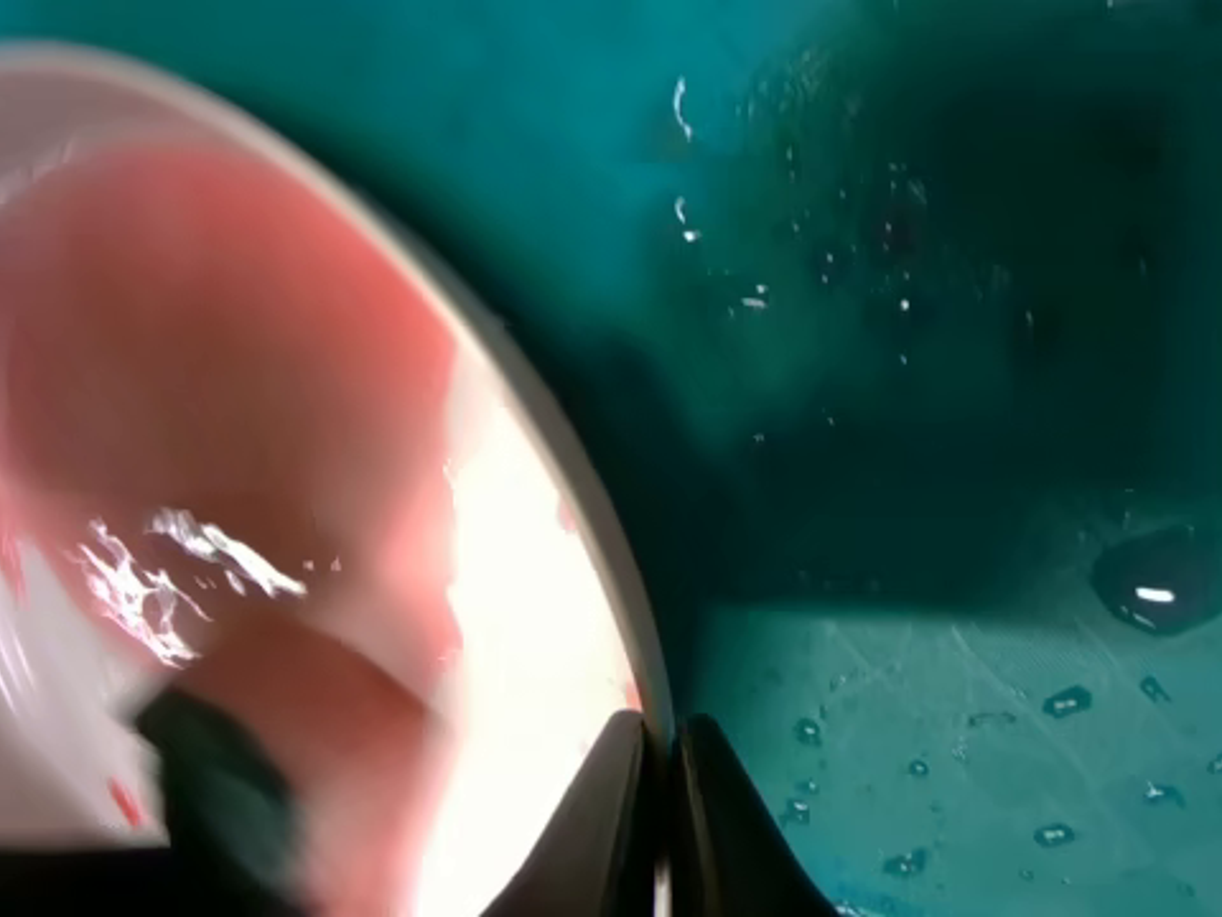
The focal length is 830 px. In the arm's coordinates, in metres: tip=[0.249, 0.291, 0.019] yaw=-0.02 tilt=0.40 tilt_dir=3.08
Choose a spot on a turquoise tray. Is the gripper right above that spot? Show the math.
Turquoise tray: pixel (1075, 304)
Where the gripper would land: (728, 638)
Offset right in the image ~ 0.035 m
Offset up in the image ~ 0.051 m
Image right, in the arm's axes = (cos(yaw), sin(yaw)) = (cos(-0.02), sin(-0.02)) = (1.000, -0.020)
Image up, in the arm's axes = (-sin(yaw), cos(yaw)) = (0.020, 1.000)
Move = offset right * image right + offset up * image up = 0.035 * (1.000, -0.020) + 0.051 * (0.020, 1.000) = (0.036, 0.050) m
Goal = tip + move = (0.249, 0.291) + (0.036, 0.050) = (0.285, 0.341) m
Distance to move = sqrt(0.036**2 + 0.050**2) = 0.062 m
Lined up (within 0.02 m)? 0.062 >= 0.02, so no
